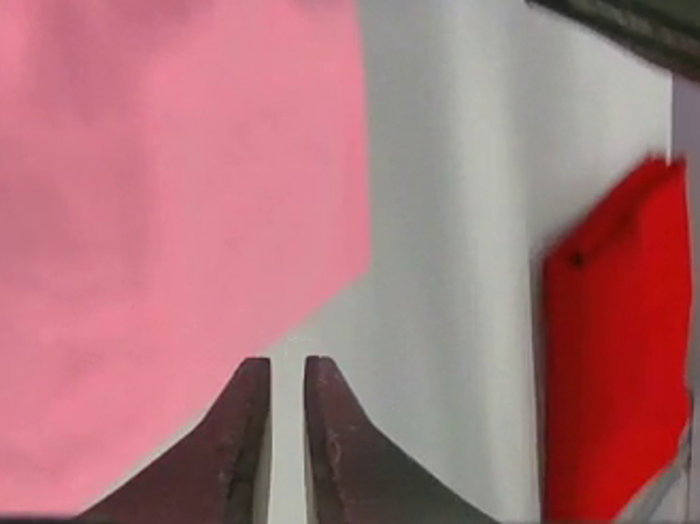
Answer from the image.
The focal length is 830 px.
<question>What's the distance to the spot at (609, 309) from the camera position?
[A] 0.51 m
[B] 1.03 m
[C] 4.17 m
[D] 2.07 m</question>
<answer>[A]</answer>
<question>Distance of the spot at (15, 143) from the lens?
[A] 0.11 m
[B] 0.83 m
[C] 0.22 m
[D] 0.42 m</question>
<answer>[C]</answer>
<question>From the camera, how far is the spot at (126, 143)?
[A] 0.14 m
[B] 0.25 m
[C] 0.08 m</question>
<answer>[B]</answer>
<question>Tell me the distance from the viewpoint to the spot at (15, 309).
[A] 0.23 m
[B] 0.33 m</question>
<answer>[A]</answer>
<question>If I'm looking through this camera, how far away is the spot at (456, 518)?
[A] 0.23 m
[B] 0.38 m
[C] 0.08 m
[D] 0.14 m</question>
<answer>[C]</answer>
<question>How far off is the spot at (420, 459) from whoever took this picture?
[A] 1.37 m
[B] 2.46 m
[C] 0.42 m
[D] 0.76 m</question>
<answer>[C]</answer>
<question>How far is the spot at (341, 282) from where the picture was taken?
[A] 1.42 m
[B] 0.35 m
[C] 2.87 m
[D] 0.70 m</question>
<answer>[B]</answer>
